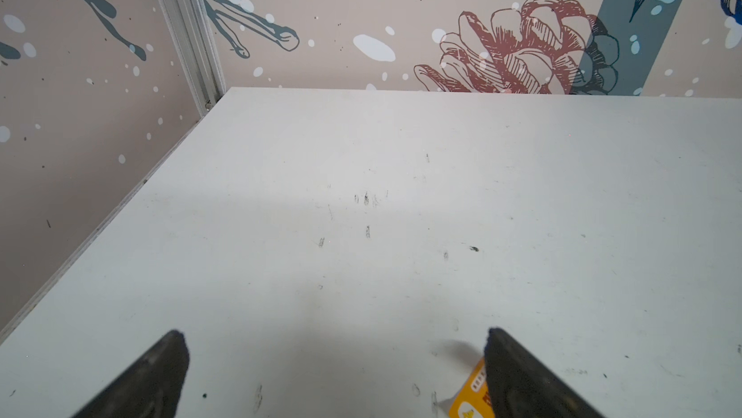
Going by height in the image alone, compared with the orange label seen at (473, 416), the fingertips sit higher.
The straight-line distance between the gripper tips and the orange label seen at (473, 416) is 121 millimetres.
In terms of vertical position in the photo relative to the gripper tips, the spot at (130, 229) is further up.
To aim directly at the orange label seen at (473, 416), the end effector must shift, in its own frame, down.
